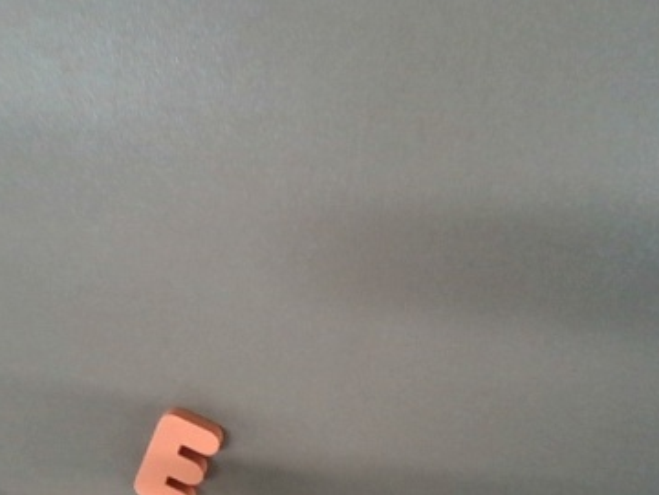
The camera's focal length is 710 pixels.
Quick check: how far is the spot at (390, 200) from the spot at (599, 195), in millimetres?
They're about 57 mm apart.
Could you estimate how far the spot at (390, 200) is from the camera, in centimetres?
I'd say 21.3 cm.
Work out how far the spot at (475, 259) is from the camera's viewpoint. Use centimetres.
21.4 cm or so.
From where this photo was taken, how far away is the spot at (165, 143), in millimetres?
Roughly 214 mm.
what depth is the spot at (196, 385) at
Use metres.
0.222 m or so.
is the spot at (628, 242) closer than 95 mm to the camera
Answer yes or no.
no
